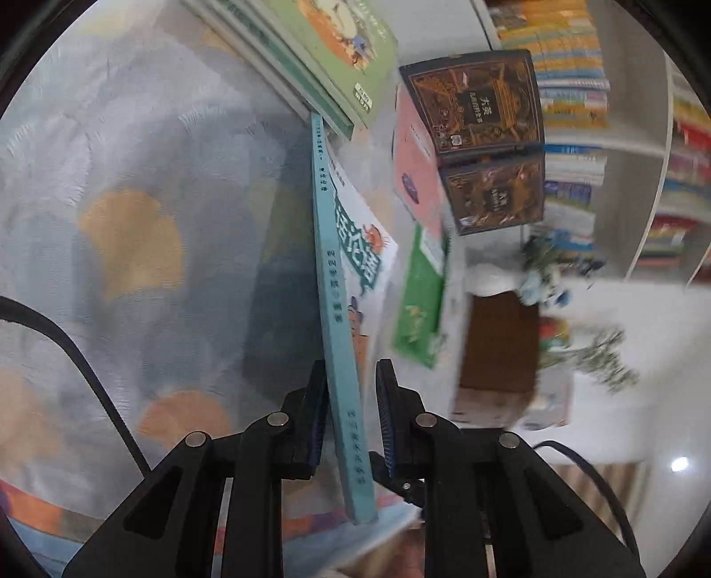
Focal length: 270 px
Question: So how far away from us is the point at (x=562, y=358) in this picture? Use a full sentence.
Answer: Seen from the camera, the point at (x=562, y=358) lies at a depth of 859 millimeters.

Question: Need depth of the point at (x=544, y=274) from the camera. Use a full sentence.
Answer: From the viewpoint of this photo, the point at (x=544, y=274) is 613 millimeters away.

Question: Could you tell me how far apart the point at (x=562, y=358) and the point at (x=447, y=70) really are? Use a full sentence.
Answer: The segment joining the point at (x=562, y=358) and the point at (x=447, y=70) has a length of 1088 millimeters.

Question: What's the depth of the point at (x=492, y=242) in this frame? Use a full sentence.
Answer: The camera sees the point at (x=492, y=242) at a depth of 698 millimeters.

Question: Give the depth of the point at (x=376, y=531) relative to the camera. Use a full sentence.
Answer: The z-distance from the camera to the point at (x=376, y=531) is 298 millimeters.

